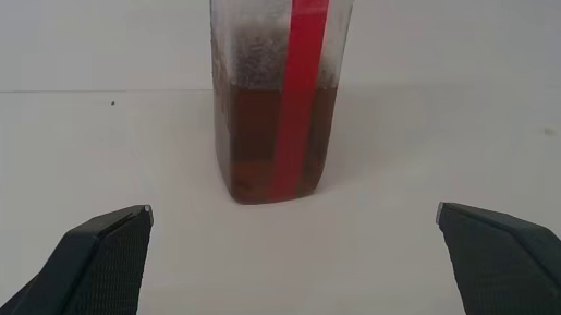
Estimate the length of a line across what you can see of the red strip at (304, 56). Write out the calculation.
Real size ≈ 1.2 cm
Edges: (286, 55), (319, 58)
Size in the image = √((319 − 286)² + (58 − 55)²) = 33 px
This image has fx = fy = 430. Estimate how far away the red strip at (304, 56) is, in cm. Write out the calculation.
Depth = focal length × real size / size in the image = 430 × 1.2 / 33 = 15.6 cm
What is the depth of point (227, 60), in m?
0.152
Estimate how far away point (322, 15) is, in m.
0.143
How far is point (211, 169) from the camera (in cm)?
20.1
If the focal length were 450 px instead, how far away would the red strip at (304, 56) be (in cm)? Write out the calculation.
Depth = focal length × real size / size in the image = 450 × 1.2 / 33 = 16.4 cm
